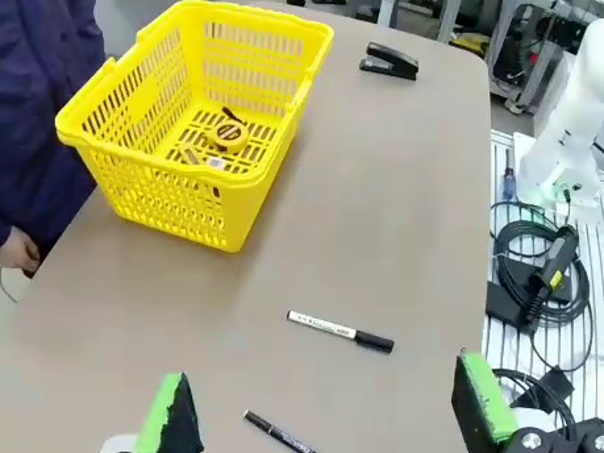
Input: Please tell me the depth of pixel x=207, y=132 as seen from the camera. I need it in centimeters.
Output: 73.9 cm from the camera.
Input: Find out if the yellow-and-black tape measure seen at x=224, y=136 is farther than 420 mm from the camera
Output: yep
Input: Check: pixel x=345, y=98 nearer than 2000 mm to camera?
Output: yep
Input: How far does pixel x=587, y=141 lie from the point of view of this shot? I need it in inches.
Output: I'd say 34.0 in.
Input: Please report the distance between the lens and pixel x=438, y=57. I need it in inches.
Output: That's 40.3 in.
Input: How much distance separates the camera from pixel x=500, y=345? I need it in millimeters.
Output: 755 mm or so.
